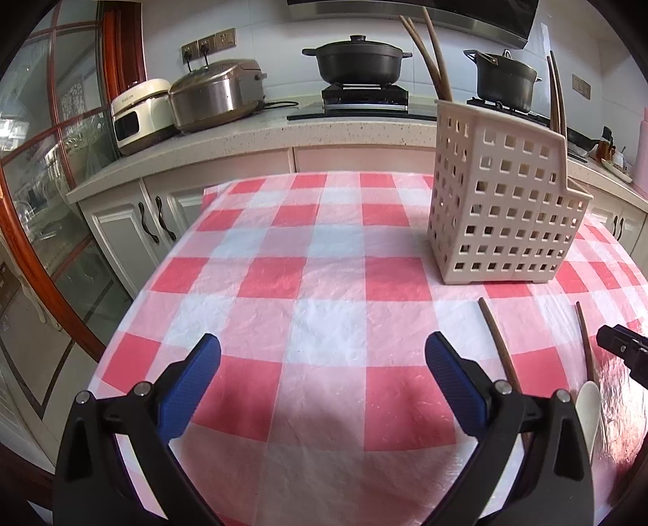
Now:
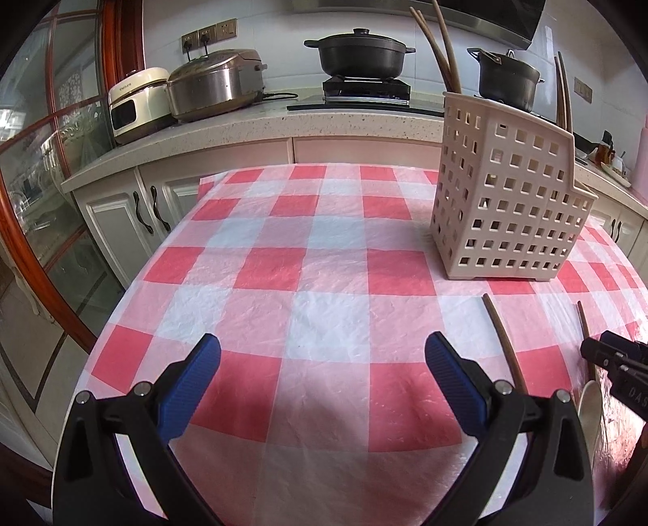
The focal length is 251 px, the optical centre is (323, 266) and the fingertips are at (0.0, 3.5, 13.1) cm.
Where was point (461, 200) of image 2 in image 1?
[454, 207]
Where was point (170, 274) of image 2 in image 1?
[177, 283]
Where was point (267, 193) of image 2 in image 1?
[269, 203]
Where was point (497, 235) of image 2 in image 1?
[491, 240]
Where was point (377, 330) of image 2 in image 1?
[374, 335]
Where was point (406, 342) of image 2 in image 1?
[402, 346]
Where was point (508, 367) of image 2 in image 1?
[503, 369]
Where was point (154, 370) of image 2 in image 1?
[157, 373]
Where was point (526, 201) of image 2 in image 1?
[519, 205]
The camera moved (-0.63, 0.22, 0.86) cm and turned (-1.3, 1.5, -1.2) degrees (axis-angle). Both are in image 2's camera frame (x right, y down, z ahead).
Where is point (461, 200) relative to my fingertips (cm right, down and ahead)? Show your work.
In image 1: (454, 207)
Lens distortion: too large to triangulate
Estimated depth ≈ 16.3 cm
Right of the camera ≈ 10.4 cm
Down from the camera ≈ -4.9 cm
Offset = (right, down, depth) − fingertips = (10.4, -4.9, 16.3) − (0.0, 3.5, 13.1) = (10.4, -8.4, 3.2) cm
Would closing now pinch that exact spot? no
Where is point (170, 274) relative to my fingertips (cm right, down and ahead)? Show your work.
In image 1: (177, 283)
Lens distortion: too large to triangulate
Estimated depth ≈ 22.3 cm
Right of the camera ≈ -15.7 cm
Down from the camera ≈ 0.8 cm
Offset = (right, down, depth) − fingertips = (-15.7, 0.8, 22.3) − (0.0, 3.5, 13.1) = (-15.7, -2.7, 9.2) cm
Would closing now pinch that exact spot? no
